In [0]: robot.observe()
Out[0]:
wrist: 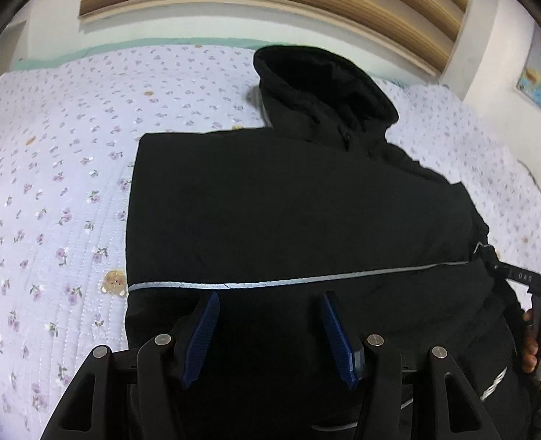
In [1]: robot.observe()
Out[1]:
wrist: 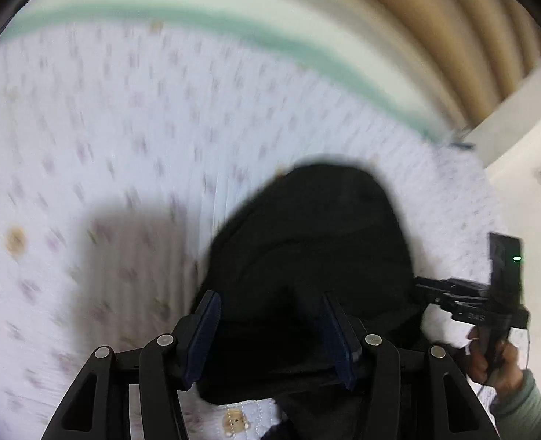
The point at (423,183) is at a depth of 0.416 m.
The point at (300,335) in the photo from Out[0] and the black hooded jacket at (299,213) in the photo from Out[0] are 0.086 m apart.
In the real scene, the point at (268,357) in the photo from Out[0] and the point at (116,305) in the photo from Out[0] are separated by 0.129 m, point to point.
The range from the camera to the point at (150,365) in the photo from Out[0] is 0.055 m.
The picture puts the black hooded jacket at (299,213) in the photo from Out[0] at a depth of 0.167 m.
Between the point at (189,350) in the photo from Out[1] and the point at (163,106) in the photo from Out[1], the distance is 0.218 m.
